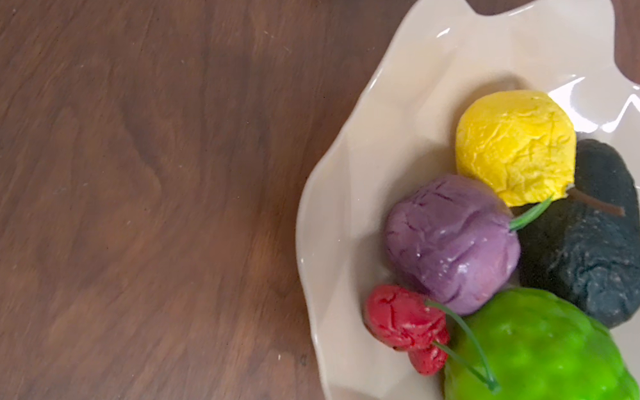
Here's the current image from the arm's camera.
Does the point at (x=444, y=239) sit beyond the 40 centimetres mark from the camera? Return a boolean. false
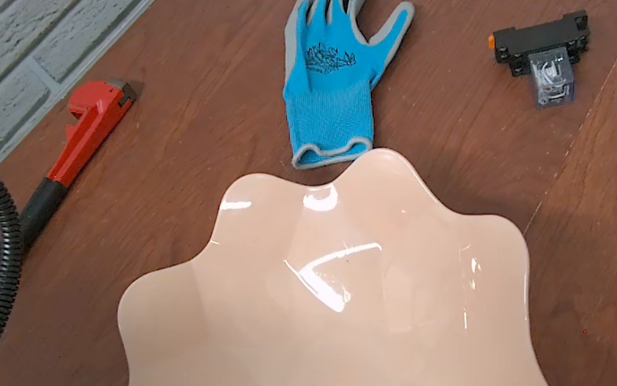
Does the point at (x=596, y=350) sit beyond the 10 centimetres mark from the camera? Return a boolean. true
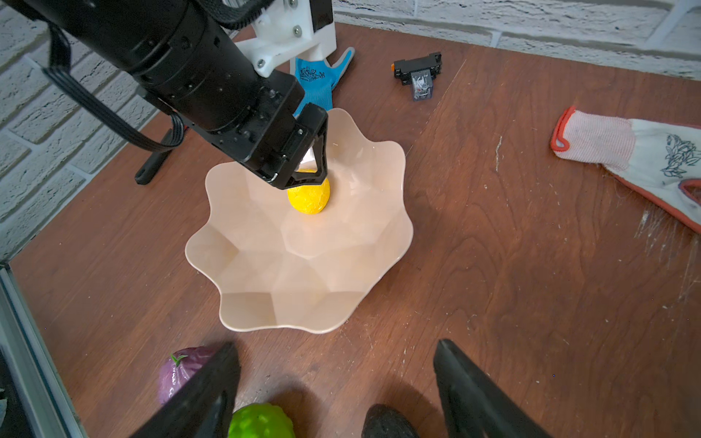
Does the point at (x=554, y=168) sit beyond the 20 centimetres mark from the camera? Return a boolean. true
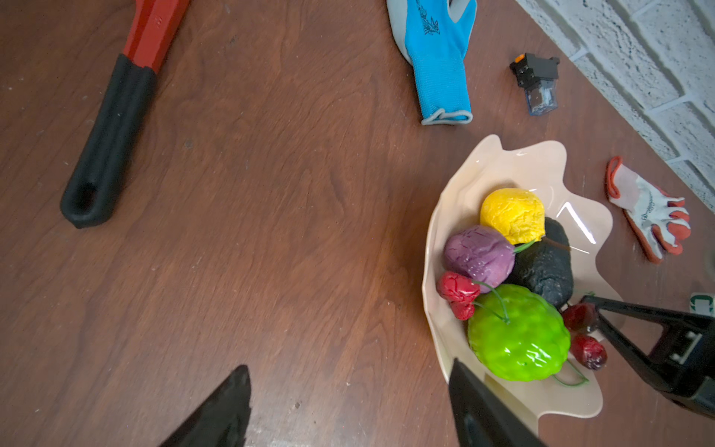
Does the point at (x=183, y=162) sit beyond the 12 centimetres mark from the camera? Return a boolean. true
